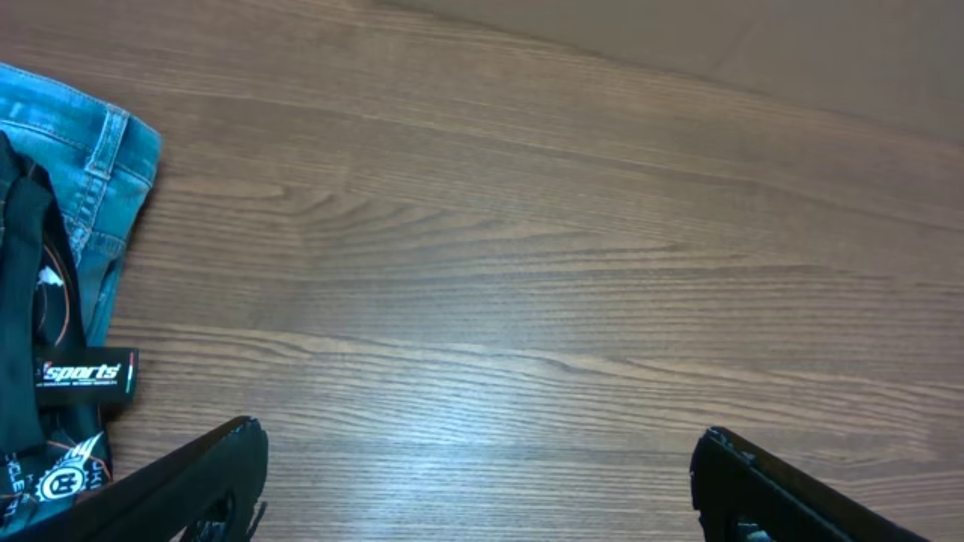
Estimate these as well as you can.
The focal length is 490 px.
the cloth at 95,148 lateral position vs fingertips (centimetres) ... left 24
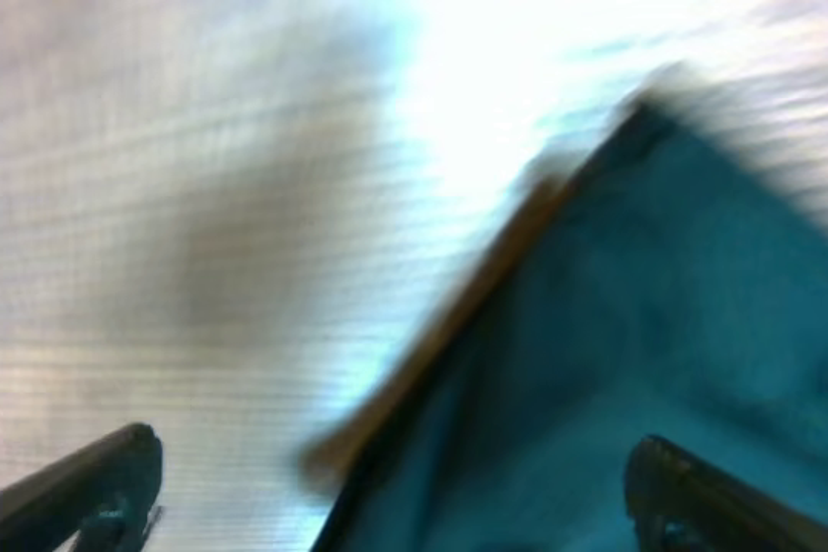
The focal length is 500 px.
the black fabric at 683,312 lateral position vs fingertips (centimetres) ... right 11
